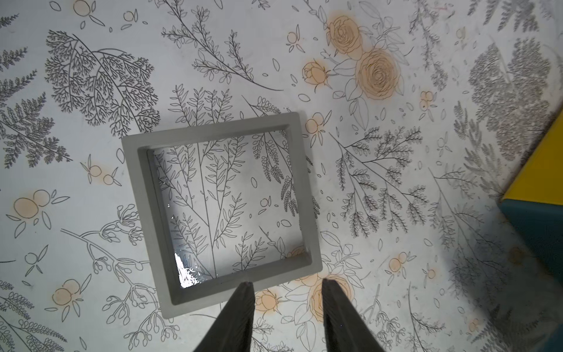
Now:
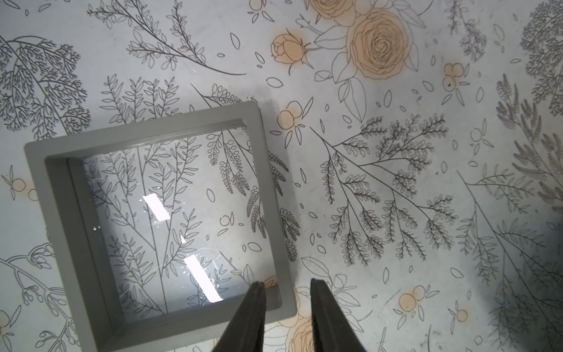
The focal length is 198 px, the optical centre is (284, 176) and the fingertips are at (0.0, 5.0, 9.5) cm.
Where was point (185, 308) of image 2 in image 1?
[230, 273]
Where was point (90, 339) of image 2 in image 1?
[167, 296]
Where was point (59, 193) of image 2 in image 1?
[143, 177]
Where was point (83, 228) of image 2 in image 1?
[158, 208]
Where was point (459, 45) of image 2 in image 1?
[430, 79]
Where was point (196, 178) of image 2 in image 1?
[243, 168]
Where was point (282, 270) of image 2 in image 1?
[310, 239]
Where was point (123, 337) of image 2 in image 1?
[185, 295]
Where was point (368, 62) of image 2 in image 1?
[370, 87]
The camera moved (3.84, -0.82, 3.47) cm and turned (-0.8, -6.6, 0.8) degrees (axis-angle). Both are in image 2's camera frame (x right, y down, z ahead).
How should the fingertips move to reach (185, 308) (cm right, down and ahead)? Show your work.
In image 1: (230, 273)
Lens distortion: small
With the camera's turn undone = (230, 273) rotated by (0.8, 6.6, -0.8) degrees = (255, 268)
Shift in x = 255 - 185 = 70 px
Pixels from centre = 255 - 284 = -29 px
Depth = (focal length × move right - pixels from centre × move ahead) / shift = (198 × 3.84 - (-29) × 3.47) / 70 = (760.32 - (-100.63)) / 70 = 860.95 / 70 = 12.3 cm
Right of the camera ≈ -6.2 cm
Down from the camera ≈ 7.7 cm
Offset = (right, down, depth) - fingertips = (-6.2, 7.7, 12.3) - (0.0, 5.0, 9.5) = (-6.2, 2.7, 2.8) cm
Would closing now pinch that exact spot? no
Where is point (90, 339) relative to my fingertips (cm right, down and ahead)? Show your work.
In image 1: (167, 296)
Lens distortion: small
With the camera's turn undone = (167, 296) rotated by (0.8, 6.6, -0.8) degrees = (198, 287)
Shift in x = 198 - 90 = 108 px
Pixels from centre = 198 - 284 = -86 px
Depth = (focal length × move right - pixels from centre × move ahead) / shift = (198 × 3.84 - (-86) × 3.47) / 108 = (760.32 - (-298.42)) / 108 = 1058.74 / 108 = 9.8 cm
Right of the camera ≈ -9.7 cm
Down from the camera ≈ 7.6 cm
Offset = (right, down, depth) - fingertips = (-9.7, 7.6, 9.8) - (0.0, 5.0, 9.5) = (-9.7, 2.6, 0.3) cm
Would closing now pinch that exact spot? no
